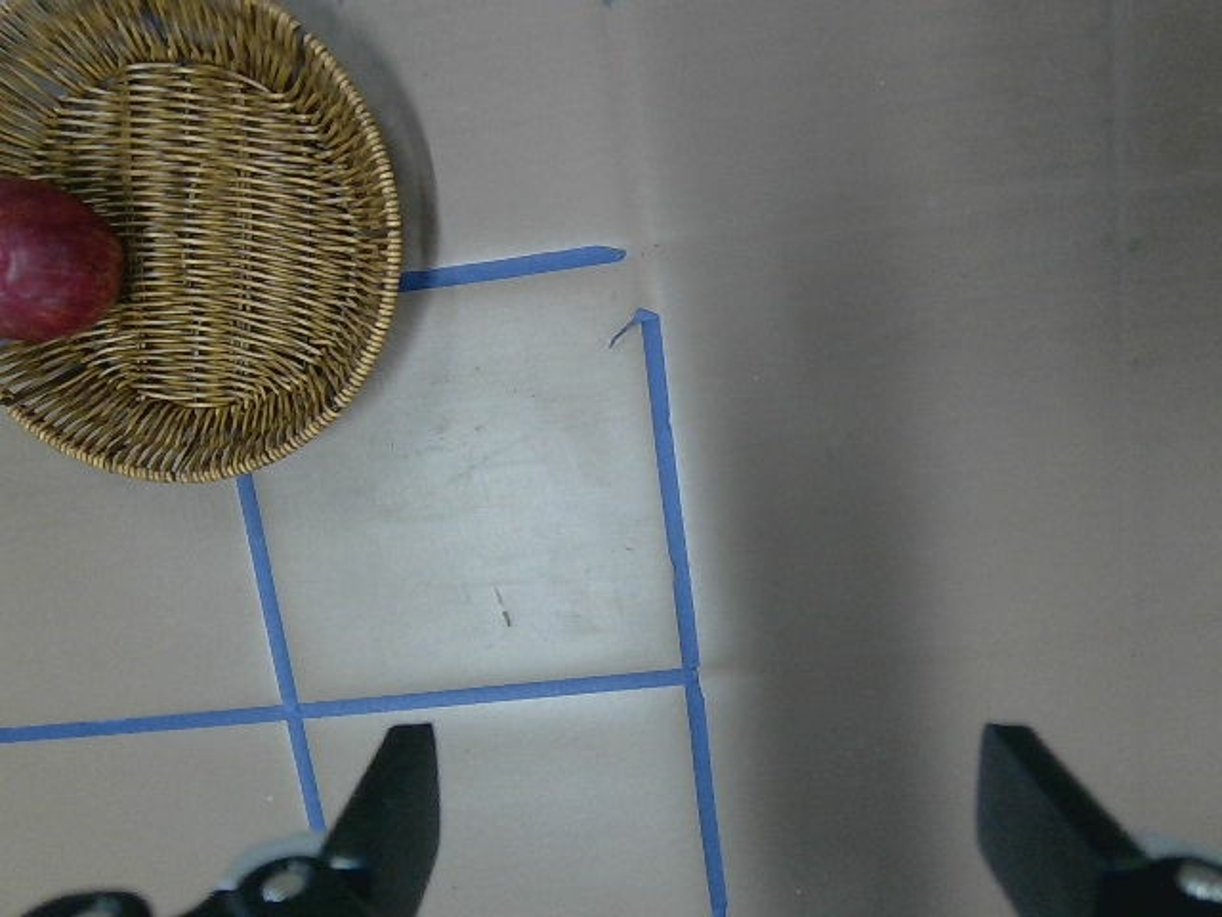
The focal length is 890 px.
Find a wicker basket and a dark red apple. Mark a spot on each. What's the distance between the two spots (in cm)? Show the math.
Wicker basket: pixel (210, 128), depth ≈ 45.3 cm
Dark red apple: pixel (62, 256), depth ≈ 42.3 cm
Offset across the image ≈ 9.2 cm
Depth offset = 45.3 - 42.3 = 3.0 cm
Straight-line distance = sqrt(offset across the image^2 + depth offset^2) = sqrt(9.2^2 + 3.0^2) = 9.7 cm
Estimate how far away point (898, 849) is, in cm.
52.4
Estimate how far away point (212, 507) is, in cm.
50.4
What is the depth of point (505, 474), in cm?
49.0
